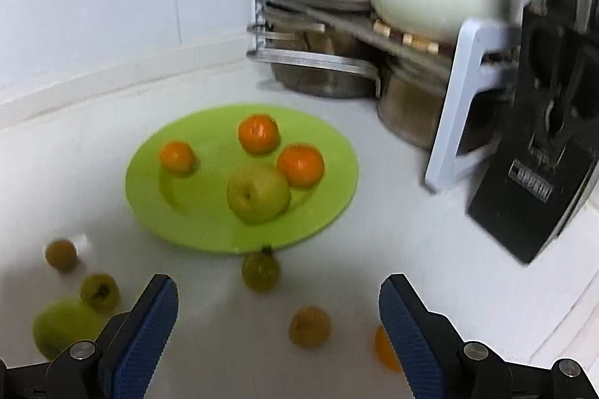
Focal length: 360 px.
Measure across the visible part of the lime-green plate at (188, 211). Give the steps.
Actual span ~ 21.7 cm
Opposite edges: (126, 178), (357, 178)
Apparent span = 357 - 126 = 231 px
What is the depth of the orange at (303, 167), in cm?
31.4
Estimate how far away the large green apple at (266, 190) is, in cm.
28.0
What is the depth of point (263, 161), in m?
0.360
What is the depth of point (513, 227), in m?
0.256
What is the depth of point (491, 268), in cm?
25.5
